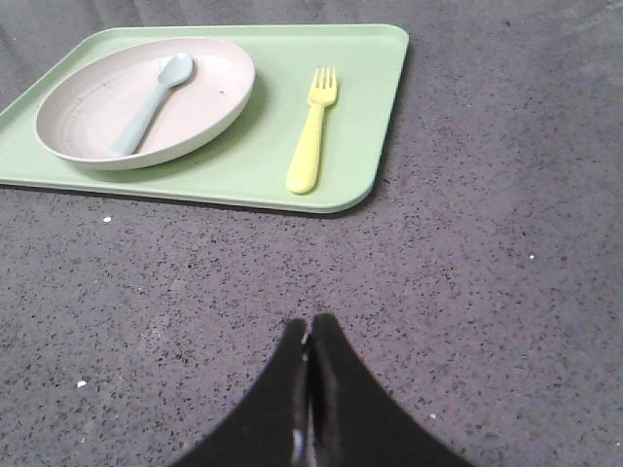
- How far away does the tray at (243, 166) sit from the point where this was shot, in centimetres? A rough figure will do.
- ~38cm
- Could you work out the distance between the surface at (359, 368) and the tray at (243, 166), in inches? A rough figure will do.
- ~12in
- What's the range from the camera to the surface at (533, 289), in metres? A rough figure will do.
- ~0.27m
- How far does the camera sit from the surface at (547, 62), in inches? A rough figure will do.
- ~17in
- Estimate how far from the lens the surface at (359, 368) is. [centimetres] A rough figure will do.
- ~9cm
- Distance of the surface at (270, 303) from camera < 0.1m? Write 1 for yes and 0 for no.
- 0
